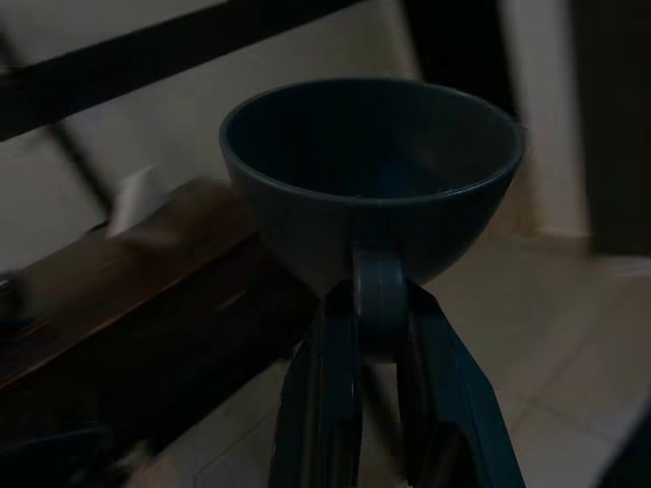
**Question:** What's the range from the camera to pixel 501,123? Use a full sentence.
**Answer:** Pixel 501,123 appears at a camera distance of 0.136 meters.

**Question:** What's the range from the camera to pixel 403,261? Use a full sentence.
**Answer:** Pixel 403,261 appears at a camera distance of 0.092 meters.

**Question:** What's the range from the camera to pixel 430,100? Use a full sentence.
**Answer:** Pixel 430,100 appears at a camera distance of 0.165 meters.

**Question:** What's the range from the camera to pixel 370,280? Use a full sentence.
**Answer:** Pixel 370,280 appears at a camera distance of 0.088 meters.

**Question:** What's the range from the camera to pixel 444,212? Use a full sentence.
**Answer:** Pixel 444,212 appears at a camera distance of 0.091 meters.

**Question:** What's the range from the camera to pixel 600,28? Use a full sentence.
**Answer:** Pixel 600,28 appears at a camera distance of 0.860 meters.

